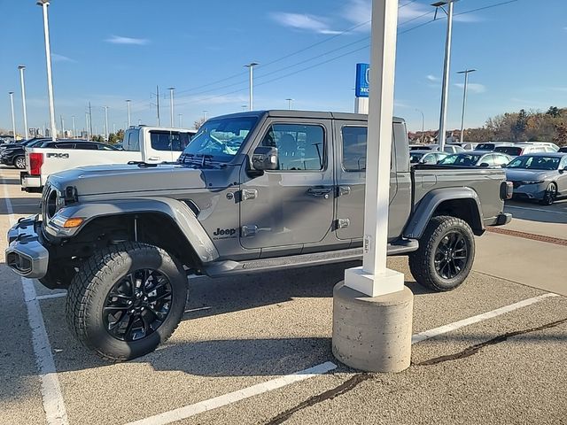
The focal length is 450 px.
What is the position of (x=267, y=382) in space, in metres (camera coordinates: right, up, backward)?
(-0.12, -1.21, -3.19)

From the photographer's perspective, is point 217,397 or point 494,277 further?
point 494,277

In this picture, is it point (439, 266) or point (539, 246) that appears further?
point (539, 246)

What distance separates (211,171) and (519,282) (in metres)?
4.29

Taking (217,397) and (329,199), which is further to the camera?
(329,199)

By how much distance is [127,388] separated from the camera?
3.12 metres

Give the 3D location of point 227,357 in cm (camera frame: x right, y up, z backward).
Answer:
(-45, -115, -358)

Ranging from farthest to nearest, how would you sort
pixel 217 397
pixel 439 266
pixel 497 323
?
pixel 439 266 → pixel 497 323 → pixel 217 397

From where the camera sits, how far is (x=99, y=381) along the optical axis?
3.21 meters

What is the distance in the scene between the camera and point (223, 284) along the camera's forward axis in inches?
218

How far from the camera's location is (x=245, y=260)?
410cm

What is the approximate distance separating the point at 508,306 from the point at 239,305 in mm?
2878

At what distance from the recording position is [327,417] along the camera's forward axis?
9.11ft

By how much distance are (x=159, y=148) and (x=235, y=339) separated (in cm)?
972

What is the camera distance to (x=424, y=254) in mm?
5031

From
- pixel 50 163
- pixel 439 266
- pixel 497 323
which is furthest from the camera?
pixel 50 163

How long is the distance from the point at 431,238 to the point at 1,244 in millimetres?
6529

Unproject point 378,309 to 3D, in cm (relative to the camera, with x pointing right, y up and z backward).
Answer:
(68, -69, -322)

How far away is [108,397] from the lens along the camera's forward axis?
2992mm

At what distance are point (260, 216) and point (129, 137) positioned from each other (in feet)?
36.6

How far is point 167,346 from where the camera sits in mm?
3764

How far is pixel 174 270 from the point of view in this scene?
3.65 meters

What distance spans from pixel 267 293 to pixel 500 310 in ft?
8.22
